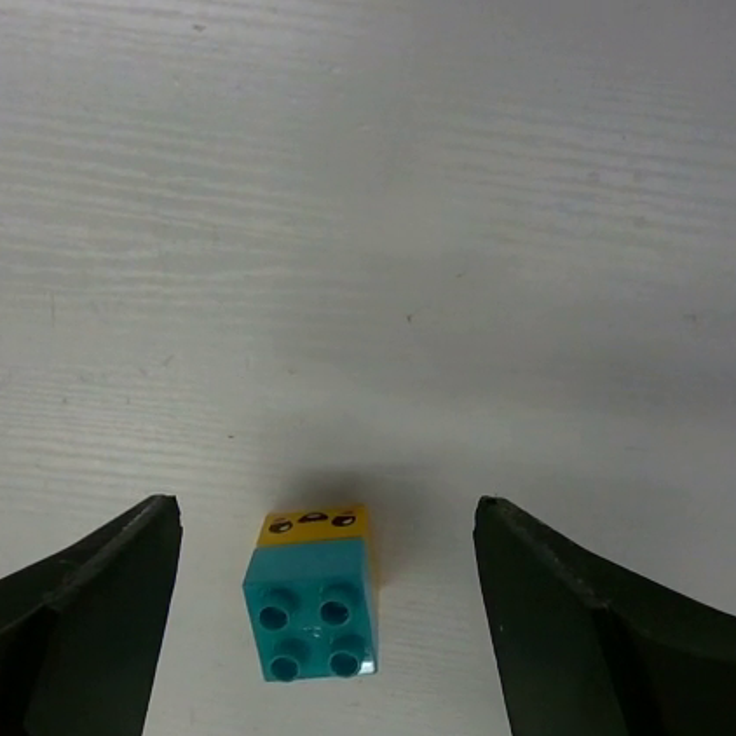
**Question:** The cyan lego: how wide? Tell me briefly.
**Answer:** Just about 0.032 meters.

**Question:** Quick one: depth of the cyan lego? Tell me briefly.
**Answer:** 0.175 meters from the camera.

